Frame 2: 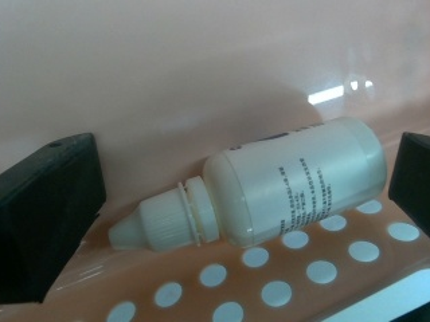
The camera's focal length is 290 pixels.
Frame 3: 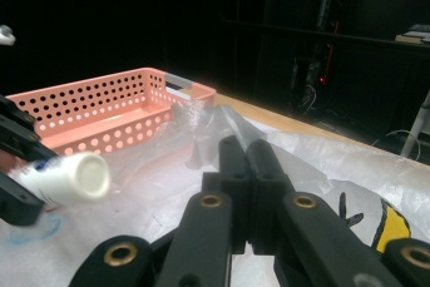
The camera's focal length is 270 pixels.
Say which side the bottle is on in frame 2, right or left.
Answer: right
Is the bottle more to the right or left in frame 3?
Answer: left
